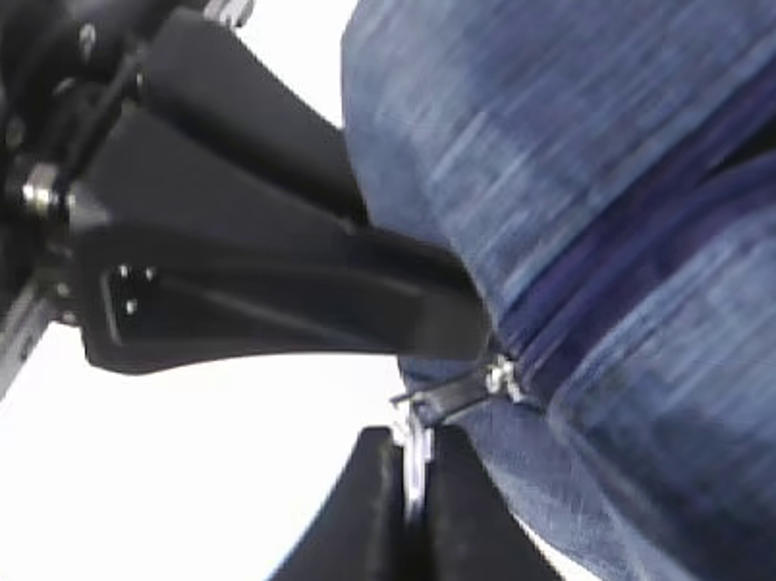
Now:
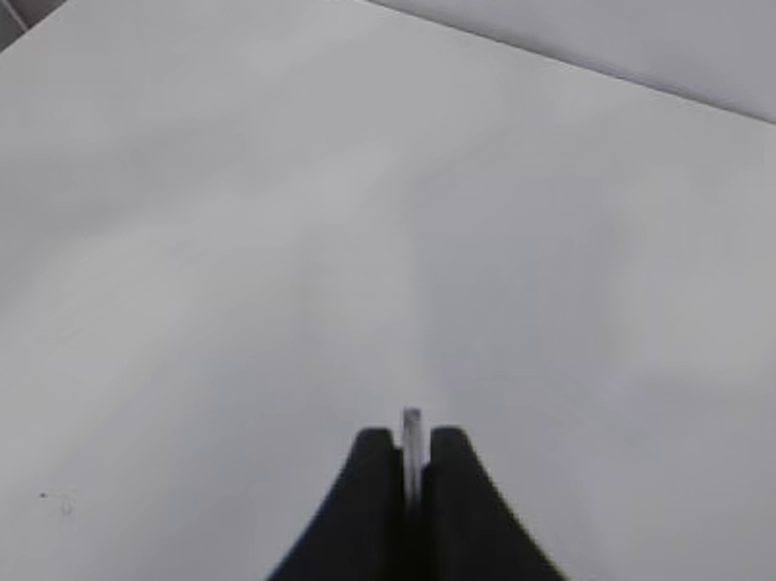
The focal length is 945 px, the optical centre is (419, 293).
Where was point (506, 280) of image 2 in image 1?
out of view
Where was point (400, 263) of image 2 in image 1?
out of view
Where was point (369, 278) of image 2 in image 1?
out of view
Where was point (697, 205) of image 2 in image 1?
out of view
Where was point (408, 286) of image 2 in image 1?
out of view
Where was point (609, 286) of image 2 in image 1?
out of view
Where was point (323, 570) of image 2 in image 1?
on the gripper
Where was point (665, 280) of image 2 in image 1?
out of view
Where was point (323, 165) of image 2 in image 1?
out of view
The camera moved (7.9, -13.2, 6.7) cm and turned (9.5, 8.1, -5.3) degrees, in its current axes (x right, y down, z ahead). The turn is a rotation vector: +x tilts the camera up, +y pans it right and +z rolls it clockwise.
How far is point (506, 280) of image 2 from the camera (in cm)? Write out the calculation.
Same point in image 1: out of view, so can't triangulate
Depth by eye ~ 39.9 cm
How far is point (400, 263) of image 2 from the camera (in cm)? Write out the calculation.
Same point in image 1: out of view, so can't triangulate
Depth by eye ~ 42.5 cm
